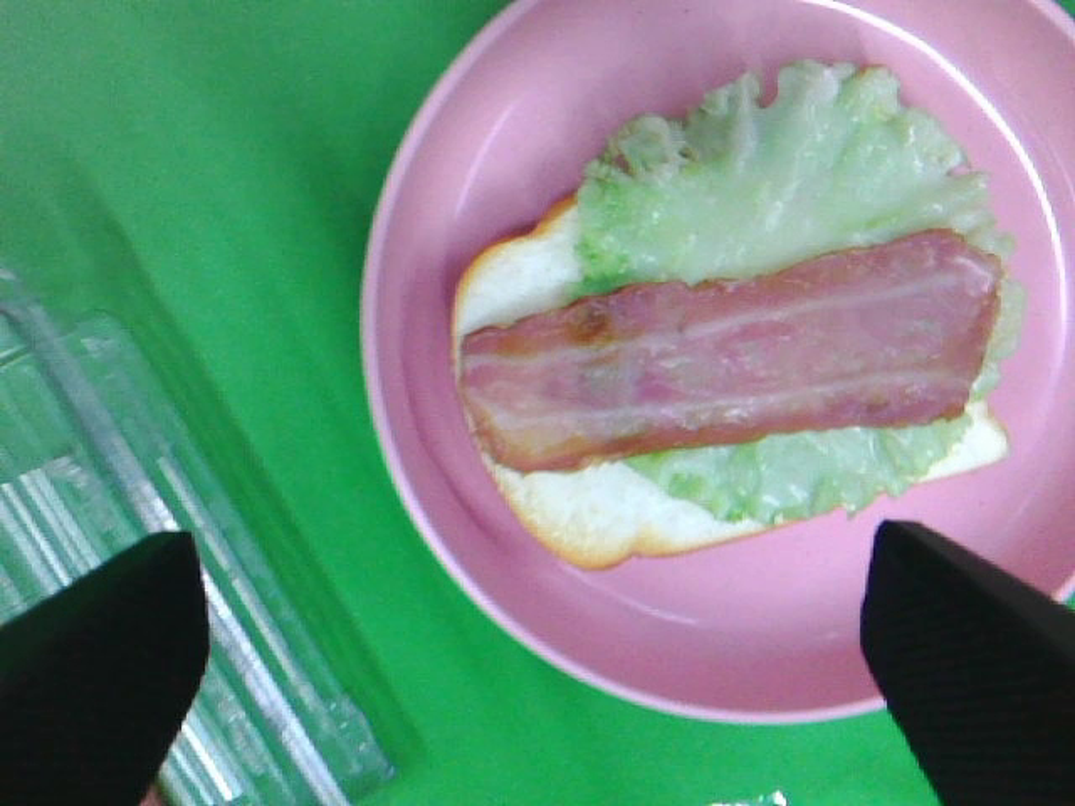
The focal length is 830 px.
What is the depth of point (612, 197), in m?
0.209
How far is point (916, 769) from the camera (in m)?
0.267
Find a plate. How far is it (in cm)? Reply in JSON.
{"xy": [736, 630], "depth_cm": 24.7}
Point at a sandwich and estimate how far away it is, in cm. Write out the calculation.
Position in the image: (748, 336)
Opposite edges: (467, 416), (995, 221)
Apparent size = sqrt((995 - 467)^2 + (416 - 221)^2) = 563 px
Physical size: about 14.3 cm
Depth = focal length * physical size / apparent size = 830 * 14.3 / 563 = 21.1 cm
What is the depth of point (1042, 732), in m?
0.084
